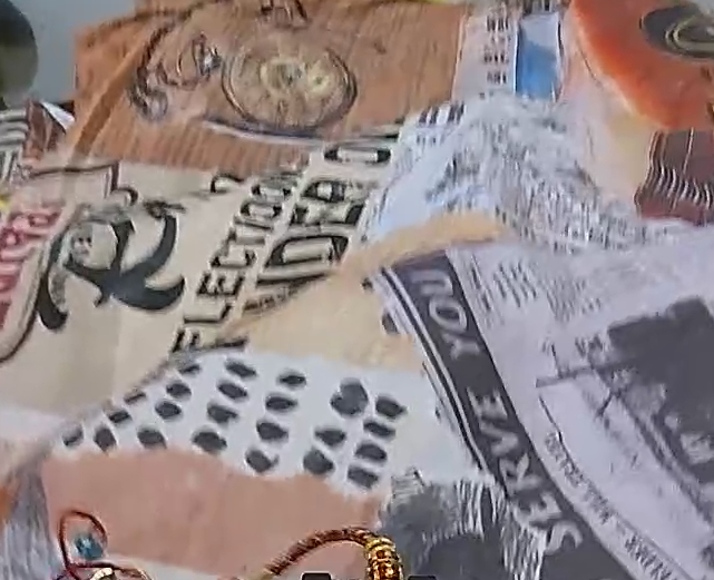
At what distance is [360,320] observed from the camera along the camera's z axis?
0.815 feet

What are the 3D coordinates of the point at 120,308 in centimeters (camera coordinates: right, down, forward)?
(-11.8, 0.7, 33.2)

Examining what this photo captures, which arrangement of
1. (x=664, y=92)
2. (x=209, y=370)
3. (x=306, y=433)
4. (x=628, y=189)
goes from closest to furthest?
(x=306, y=433)
(x=209, y=370)
(x=628, y=189)
(x=664, y=92)

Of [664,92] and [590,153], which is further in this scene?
[664,92]

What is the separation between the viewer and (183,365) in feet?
0.802

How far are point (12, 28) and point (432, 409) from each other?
176.3cm

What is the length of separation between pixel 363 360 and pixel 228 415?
0.050 m

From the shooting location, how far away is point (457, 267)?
273 mm

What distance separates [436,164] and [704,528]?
10.51 inches

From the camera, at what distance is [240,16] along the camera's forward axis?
26.28 inches

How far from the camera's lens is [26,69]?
5.458ft

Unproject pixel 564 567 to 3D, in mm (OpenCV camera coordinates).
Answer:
(59, 76, 177)

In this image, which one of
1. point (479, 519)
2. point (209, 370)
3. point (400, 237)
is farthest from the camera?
point (400, 237)

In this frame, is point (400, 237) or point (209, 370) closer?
point (209, 370)

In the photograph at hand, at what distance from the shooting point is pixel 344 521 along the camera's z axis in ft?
0.602

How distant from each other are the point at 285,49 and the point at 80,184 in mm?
243

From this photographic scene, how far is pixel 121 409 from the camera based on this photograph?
0.228 meters

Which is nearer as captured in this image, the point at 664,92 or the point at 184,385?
the point at 184,385

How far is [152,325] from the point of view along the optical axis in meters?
0.321

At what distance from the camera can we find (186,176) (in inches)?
22.47

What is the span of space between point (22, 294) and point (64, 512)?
0.202 metres

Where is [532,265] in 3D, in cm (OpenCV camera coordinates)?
(7.5, -1.2, 28.8)

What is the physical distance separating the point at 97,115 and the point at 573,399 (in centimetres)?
52.4
